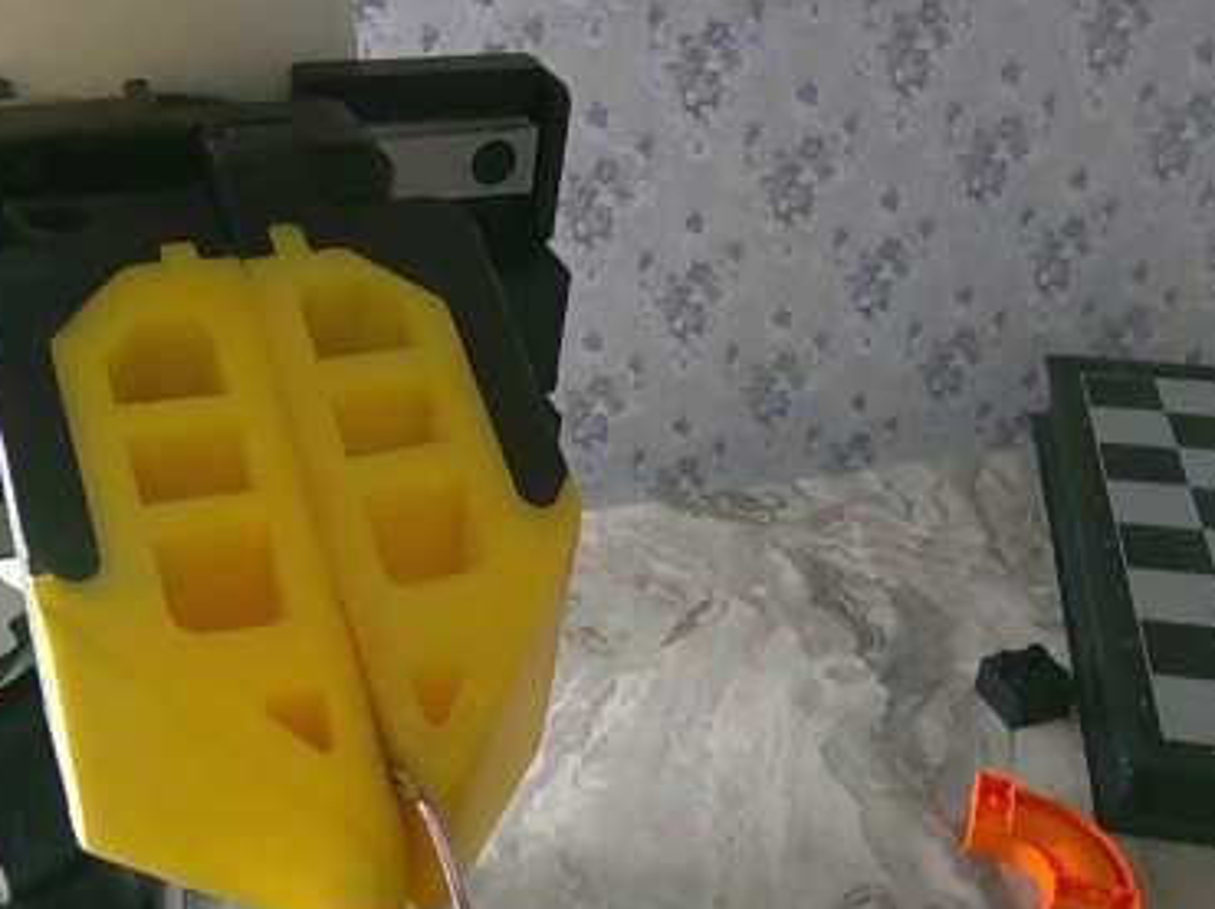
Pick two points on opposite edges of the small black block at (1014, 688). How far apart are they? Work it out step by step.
True size ≈ 4.0 cm
Edges: (981, 695), (1068, 678)
Size in pixels = √((1068 - 981)² + (695 - 678)²) = 89 px
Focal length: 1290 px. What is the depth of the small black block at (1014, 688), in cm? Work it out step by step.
Distance from the camera = focal length · true size / size in pixels = 1290 · 4.0 / 89 = 58.0 cm
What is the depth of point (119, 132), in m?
0.135
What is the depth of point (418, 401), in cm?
12.5
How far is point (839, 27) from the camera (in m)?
0.663
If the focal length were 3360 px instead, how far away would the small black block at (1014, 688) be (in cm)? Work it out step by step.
Distance from the camera = focal length · true size / size in pixels = 3360 · 4.0 / 89 = 151.0 cm
